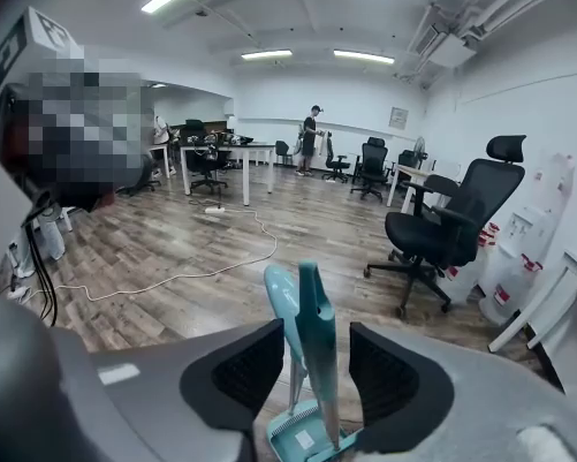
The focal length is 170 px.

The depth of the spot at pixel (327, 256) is 1.40m.
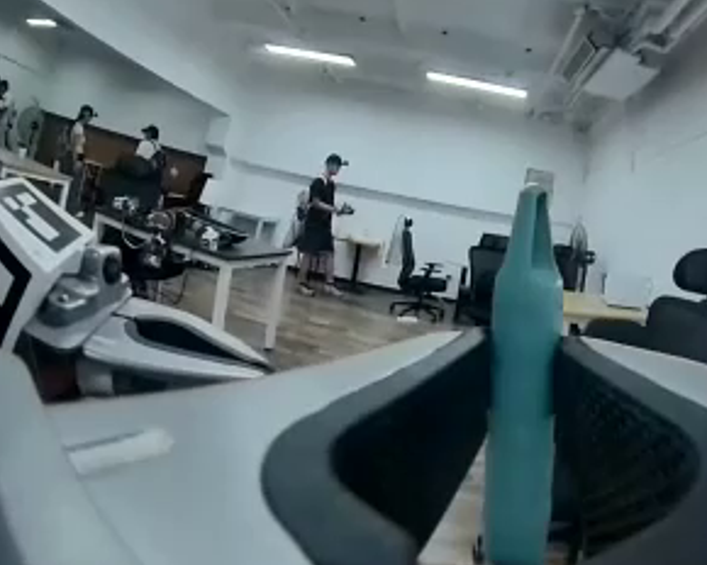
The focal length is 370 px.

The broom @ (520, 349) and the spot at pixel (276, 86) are 6.55m apart.
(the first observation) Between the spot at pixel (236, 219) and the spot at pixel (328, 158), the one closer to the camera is the spot at pixel (236, 219).
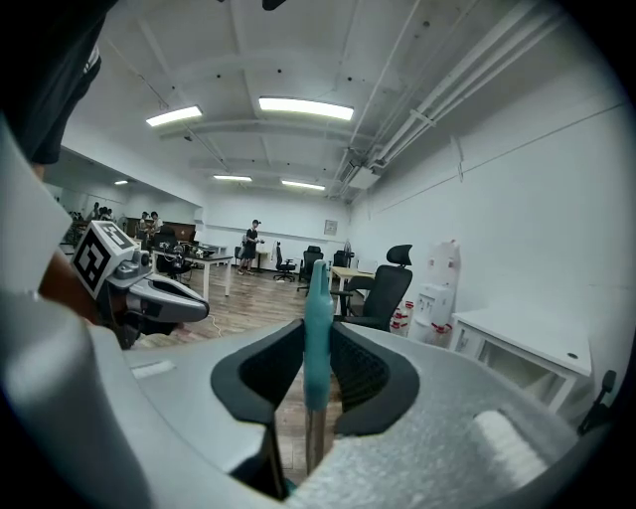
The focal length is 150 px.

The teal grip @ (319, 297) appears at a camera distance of 0.10m.
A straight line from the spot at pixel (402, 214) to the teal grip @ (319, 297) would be 2.80m long.
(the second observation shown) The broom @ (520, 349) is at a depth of 0.10m.
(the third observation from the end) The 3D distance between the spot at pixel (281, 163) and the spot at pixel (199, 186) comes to 3.06m.
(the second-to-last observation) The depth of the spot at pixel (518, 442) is 0.11m.
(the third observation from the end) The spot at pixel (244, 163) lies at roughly 2.05m from the camera.
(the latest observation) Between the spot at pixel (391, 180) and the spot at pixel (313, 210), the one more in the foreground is the spot at pixel (391, 180).
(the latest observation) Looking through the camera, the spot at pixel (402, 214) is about 2.36m away.
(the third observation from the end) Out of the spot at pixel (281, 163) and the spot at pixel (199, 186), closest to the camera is the spot at pixel (199, 186).
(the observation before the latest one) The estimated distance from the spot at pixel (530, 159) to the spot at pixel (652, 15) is 3.18m.
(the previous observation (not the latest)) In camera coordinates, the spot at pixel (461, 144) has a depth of 4.93m.
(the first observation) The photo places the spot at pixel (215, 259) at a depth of 1.30m.
